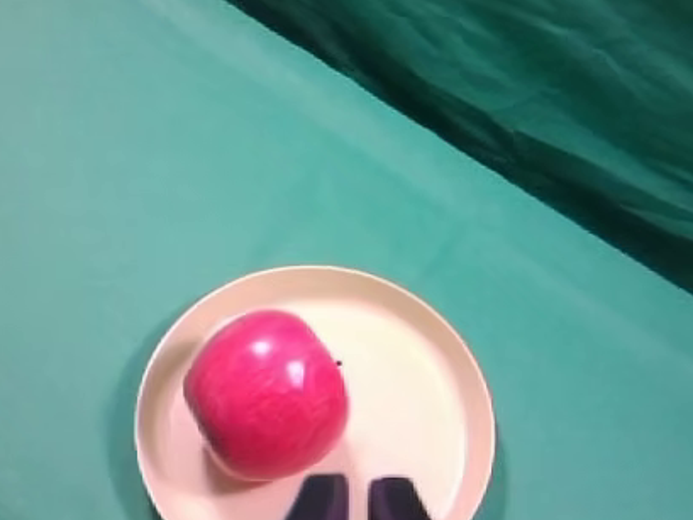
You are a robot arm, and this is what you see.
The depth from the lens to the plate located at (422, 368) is 46.3 cm.
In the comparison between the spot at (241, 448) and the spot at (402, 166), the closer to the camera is the spot at (241, 448).
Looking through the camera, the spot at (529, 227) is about 53.6 cm away.
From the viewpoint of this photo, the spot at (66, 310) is 46.4 cm away.
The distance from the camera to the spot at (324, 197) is 53.1 cm.
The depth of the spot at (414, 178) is 54.8 cm.
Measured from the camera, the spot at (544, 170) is 57.8 cm away.
